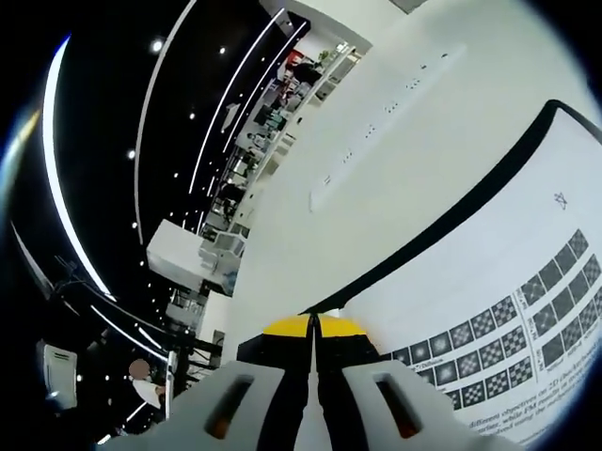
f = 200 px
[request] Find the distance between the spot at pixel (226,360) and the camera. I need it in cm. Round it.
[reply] Around 35 cm.
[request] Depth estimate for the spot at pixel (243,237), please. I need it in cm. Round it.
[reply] Around 291 cm.
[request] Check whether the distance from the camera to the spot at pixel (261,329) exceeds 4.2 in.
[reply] Yes.
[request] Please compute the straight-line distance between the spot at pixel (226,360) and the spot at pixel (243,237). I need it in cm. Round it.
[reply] Around 270 cm.
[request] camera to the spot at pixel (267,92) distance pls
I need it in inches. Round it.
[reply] Around 148 in.
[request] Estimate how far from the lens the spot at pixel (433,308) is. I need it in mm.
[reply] Around 63 mm.
